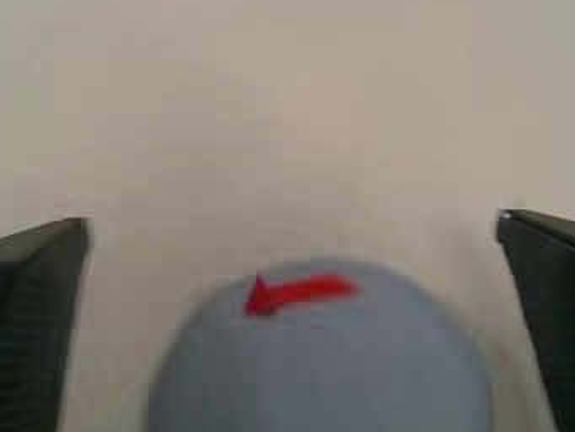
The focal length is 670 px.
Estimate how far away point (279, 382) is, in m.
0.093
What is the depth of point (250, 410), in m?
0.091
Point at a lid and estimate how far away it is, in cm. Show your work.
Location: (322, 419)
Endpoints: (147, 428), (494, 428)
Apparent size = 494 - 147 = 347 px
Real size ≈ 4.8 cm
Depth = focal length * real size / apparent size = 670 * 4.8 / 347 = 9.3 cm
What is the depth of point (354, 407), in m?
0.090
